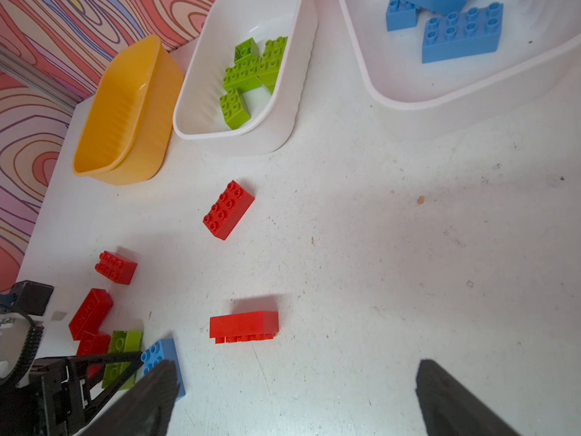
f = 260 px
Suppose the picture is spun 180°: on which side of the blue lego at pixel 401,14 does the lime green lego at pixel 235,111 land, right or left?
(A) left (B) right
B
In the image, which direction should the blue brick at pixel 466,34 be nudged to increase its distance from the lime green lego at pixel 235,111, right or left?
(A) left (B) right
B
Would the lime green lego at pixel 235,111 have a smaller row number than the blue lego at pixel 401,14 in an image array where row 0 is the top?
(A) yes (B) no
B
Moving sideways at a steady speed, the blue brick at pixel 466,34 would exit the picture slowest by heading which way, left or right?
(A) left (B) right
A
Sweeping upward from the bottom border of the picture, would the red lego at pixel 235,201 be reached before the lime green lego at pixel 235,111?
(A) no (B) yes
B
Would telling the robot to swing its gripper leftward in the camera frame send it away from it or toward it, with respect to the red lego at pixel 235,201?
(A) away from it (B) toward it
B
